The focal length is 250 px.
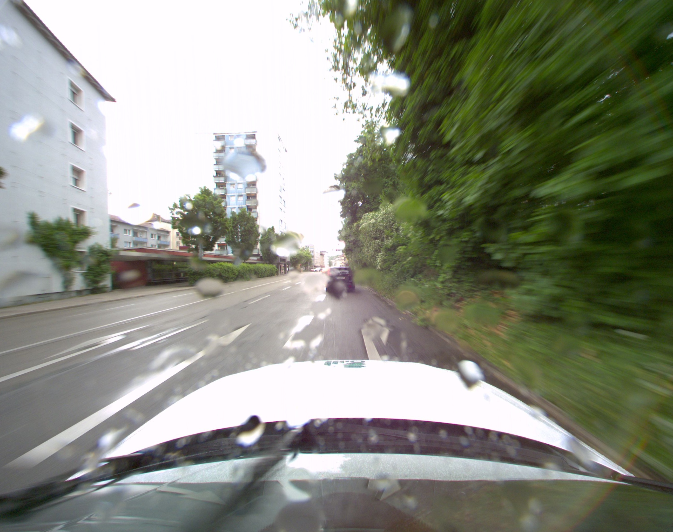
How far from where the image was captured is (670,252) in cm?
252

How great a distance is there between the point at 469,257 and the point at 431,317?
1657mm

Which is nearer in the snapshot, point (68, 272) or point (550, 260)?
point (550, 260)

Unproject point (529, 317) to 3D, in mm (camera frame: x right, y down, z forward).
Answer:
(3061, 857, 4096)

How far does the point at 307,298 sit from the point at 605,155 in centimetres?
1157

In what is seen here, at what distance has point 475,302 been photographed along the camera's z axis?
5.42 m

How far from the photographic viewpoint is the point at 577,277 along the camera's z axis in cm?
306

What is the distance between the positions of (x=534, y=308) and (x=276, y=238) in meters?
54.5

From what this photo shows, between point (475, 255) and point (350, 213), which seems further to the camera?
point (350, 213)

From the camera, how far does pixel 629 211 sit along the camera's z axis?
7.77 ft

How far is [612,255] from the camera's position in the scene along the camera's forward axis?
2.76 meters

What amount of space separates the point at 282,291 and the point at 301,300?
17.0 ft

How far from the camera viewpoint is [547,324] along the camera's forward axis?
3113 millimetres

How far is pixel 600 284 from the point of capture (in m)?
2.92

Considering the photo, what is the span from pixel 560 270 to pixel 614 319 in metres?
0.75

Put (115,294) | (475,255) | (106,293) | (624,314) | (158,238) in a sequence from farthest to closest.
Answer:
(158,238)
(106,293)
(115,294)
(475,255)
(624,314)

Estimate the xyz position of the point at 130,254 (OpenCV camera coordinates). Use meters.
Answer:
(-16.53, -0.78, 19.74)

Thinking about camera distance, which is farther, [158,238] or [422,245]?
[158,238]

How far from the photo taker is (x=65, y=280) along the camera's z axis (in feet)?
50.9

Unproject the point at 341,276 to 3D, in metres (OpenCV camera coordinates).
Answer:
(-0.01, 0.67, 14.59)

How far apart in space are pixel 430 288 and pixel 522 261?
3.12 meters

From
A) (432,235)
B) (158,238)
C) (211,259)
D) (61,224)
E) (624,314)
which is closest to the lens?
(624,314)

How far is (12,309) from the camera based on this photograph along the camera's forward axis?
37.1ft
